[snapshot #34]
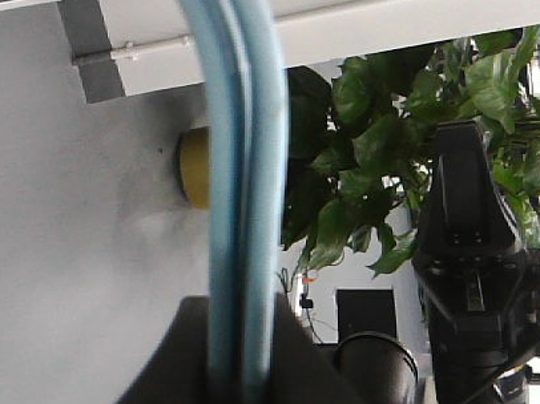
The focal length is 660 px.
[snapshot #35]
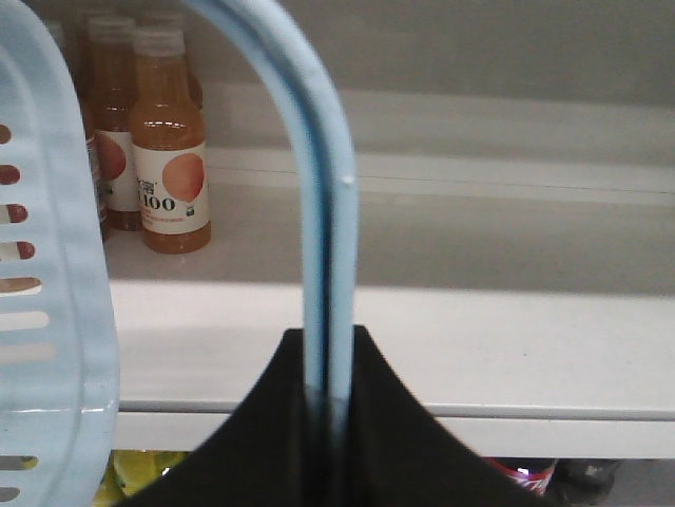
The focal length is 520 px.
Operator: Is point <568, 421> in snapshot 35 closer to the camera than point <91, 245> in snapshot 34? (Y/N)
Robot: Y
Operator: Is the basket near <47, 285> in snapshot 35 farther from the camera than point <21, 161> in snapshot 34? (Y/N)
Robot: N
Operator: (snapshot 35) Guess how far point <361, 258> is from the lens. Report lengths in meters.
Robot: 0.52 m
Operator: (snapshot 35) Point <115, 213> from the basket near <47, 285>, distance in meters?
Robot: 0.31 m
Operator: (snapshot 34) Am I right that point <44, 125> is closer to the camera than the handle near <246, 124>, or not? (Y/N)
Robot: N
